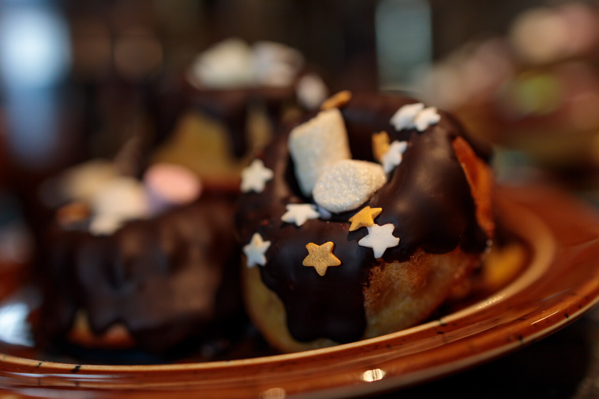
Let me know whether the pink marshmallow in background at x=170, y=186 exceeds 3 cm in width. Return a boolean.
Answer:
false
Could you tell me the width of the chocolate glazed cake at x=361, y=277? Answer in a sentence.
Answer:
From the image, the width of the chocolate glazed cake at x=361, y=277 is estimated at 6.7 cm.
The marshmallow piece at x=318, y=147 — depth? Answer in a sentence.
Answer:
From the look of it, the marshmallow piece at x=318, y=147 is 15.5 cm from the camera.
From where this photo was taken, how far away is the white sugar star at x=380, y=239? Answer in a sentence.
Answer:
The depth of the white sugar star at x=380, y=239 is 13.4 cm.
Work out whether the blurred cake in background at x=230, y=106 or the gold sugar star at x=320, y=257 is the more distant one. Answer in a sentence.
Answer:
Looking at the blurred cake in background at x=230, y=106 and the gold sugar star at x=320, y=257, the one further back is the blurred cake in background.
